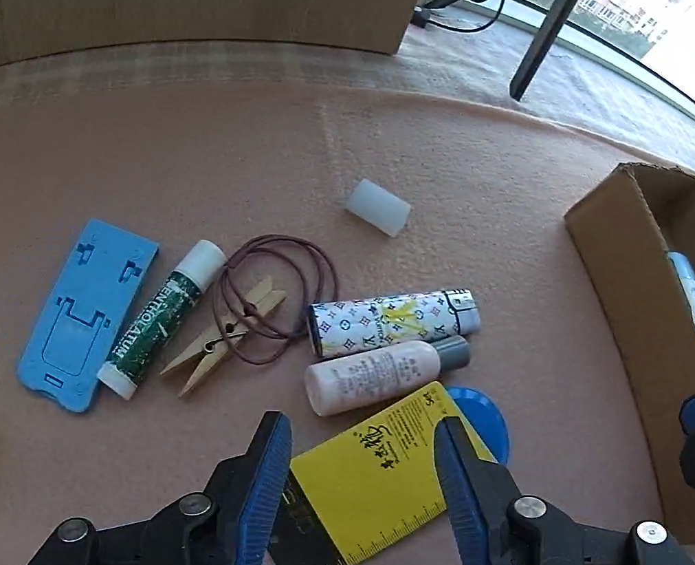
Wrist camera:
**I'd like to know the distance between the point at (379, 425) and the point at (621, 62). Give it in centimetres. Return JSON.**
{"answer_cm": 66.8}

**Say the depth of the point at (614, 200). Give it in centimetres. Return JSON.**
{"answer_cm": 22.2}

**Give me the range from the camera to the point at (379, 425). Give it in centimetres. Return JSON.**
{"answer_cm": 15.6}

